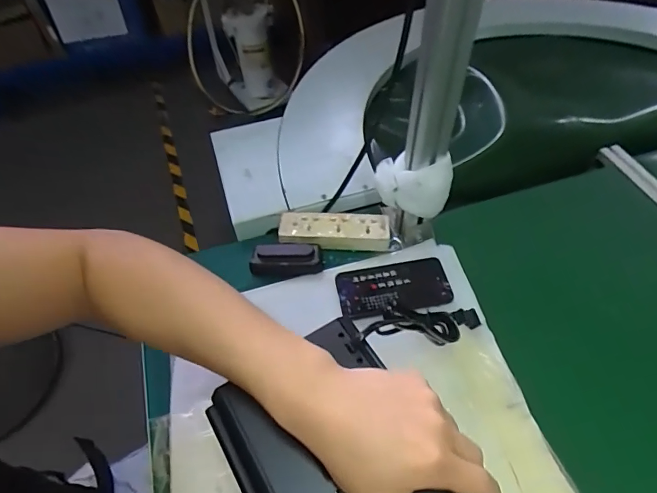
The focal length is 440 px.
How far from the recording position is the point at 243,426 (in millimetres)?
347

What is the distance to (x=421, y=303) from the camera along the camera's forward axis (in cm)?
59.6

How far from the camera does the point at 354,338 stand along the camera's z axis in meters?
0.365

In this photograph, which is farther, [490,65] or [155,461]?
[490,65]

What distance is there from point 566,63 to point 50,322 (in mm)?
1203

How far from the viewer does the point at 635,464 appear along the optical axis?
641mm

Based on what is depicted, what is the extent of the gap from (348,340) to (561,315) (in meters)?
0.511

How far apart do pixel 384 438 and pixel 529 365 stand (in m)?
0.535

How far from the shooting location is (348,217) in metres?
0.689

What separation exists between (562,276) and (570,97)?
0.605 metres

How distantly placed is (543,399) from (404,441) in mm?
540

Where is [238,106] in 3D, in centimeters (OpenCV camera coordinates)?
(-57.7, -90.0, 280.1)

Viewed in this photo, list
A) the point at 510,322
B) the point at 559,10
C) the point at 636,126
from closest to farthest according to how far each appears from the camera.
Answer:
1. the point at 510,322
2. the point at 636,126
3. the point at 559,10

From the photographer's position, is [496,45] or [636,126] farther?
[496,45]

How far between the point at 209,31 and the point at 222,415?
102.07 inches

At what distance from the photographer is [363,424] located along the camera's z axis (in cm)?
28.5

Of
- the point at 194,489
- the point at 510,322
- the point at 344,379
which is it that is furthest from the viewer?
the point at 510,322

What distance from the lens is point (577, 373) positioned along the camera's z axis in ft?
2.285

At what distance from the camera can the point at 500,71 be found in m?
1.105

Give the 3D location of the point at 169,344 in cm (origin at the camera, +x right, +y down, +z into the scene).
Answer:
(-13.1, 8.1, 35.8)

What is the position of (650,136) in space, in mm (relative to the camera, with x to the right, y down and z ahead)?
(625, -213, 845)

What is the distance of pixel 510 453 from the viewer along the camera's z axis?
49.7cm
